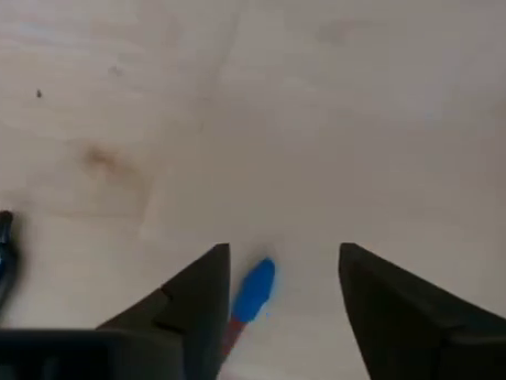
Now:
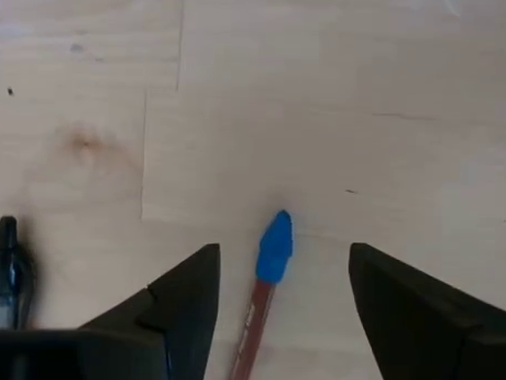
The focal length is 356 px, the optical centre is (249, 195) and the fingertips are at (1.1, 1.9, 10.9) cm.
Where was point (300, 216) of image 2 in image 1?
[283, 265]
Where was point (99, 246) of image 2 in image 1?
[89, 254]
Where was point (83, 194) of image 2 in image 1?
[87, 203]
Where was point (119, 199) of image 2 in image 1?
[121, 215]
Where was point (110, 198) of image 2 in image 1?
[112, 213]
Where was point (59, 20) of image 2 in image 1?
[105, 41]
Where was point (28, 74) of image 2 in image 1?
[60, 84]
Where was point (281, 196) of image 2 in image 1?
[269, 244]
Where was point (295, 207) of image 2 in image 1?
[279, 256]
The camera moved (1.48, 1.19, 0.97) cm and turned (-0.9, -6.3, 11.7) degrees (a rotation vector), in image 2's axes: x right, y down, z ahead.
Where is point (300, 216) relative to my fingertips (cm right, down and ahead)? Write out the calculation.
Match in image 1: (283, 265)
Lens distortion: small
With the camera's turn undone = (283, 265) rotated by (0.9, 6.3, -11.7) degrees = (336, 248)
Disparity in x = 336 - 300 = 36 px
Pixels from centre = 336 - 249 = 87 px
Depth = (focal length × move right - pixels from centre × move ahead) / disparity = (356 × 1.48 - 87 × 0.97) / 36 = (526.88 - 84.39) / 36 = 442.49 / 36 = 12.3 cm
Right of the camera = (x - centre x) × depth / focal length = (300 - 249) × 12.3 / 356 = 1.8 cm
Down from the camera = (y - centre y) × depth / focal length = (216 - 195) × 12.3 / 356 = 0.7 cm
From the fingertips = (right, down, depth) - fingertips = (1.8, 0.7, 12.3) - (1.1, 1.9, 10.9) = (0.7, -1.2, 1.4) cm
Between the fingers? no
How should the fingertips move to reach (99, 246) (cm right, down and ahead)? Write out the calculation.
Match in image 1: (89, 254)
Lens distortion: small
With the camera's turn undone = (89, 254) rotated by (0.9, 6.3, -11.7) degrees = (148, 272)
Disparity in x = 148 - 99 = 49 px
Pixels from centre = 148 - 249 = -101 px
Depth = (focal length × move right - pixels from centre × move ahead) / disparity = (356 × 1.48 - (-101) × 0.97) / 49 = (526.88 - (-97.97)) / 49 = 624.85 / 49 = 12.8 cm
Right of the camera = (x - centre x) × depth / focal length = (99 - 249) × 12.8 / 356 = -5.4 cm
Down from the camera = (y - centre y) × depth / focal length = (246 - 195) × 12.8 / 356 = 1.8 cm
From the fingertips = (right, down, depth) - fingertips = (-5.4, 1.8, 12.8) - (1.1, 1.9, 10.9) = (-6.5, -0.1, 1.9) cm
Between the fingers? no
